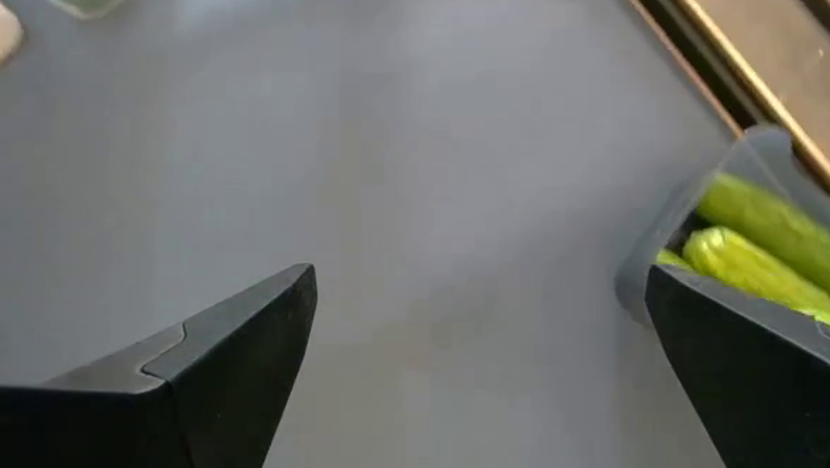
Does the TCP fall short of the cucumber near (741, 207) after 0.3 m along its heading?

nope

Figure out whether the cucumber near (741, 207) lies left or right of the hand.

right

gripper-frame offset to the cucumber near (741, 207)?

right by 0.179 m, down by 0.045 m, forward by 0.185 m

